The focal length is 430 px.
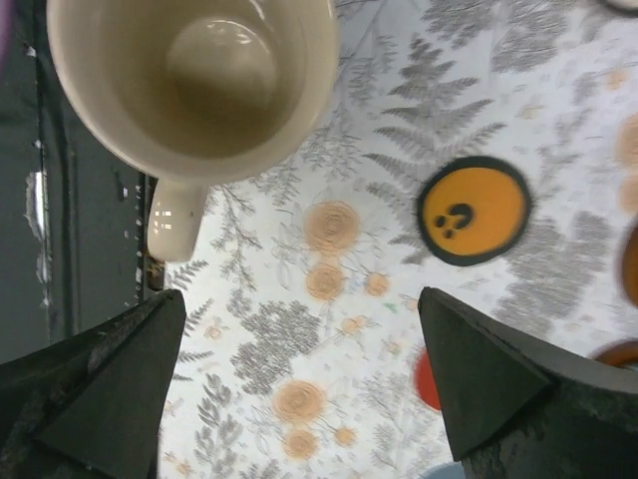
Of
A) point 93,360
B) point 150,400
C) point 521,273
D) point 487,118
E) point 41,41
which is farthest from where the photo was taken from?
point 521,273

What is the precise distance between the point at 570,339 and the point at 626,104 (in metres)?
0.19

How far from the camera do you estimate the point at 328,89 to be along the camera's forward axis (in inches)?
5.78

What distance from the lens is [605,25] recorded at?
299 mm

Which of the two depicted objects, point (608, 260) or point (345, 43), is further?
point (608, 260)

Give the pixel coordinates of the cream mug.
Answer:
[195, 70]

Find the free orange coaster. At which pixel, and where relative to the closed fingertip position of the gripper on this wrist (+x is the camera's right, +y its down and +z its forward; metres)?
[473,213], offset (0.120, -0.040, 0.174)

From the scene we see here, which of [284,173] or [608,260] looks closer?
[284,173]

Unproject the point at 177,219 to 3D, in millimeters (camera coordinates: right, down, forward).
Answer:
(-55, -8, 166)

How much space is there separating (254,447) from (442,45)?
336 mm

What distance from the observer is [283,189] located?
297 millimetres

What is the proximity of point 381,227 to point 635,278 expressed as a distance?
21.2 centimetres

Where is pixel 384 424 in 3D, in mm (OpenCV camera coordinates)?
(55, 157, 366)

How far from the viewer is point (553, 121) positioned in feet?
1.02

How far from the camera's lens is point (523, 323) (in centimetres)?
35.8

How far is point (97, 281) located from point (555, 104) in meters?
0.34

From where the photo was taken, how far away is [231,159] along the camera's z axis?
154 mm

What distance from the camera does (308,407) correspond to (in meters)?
0.35

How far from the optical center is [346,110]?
0.946 feet
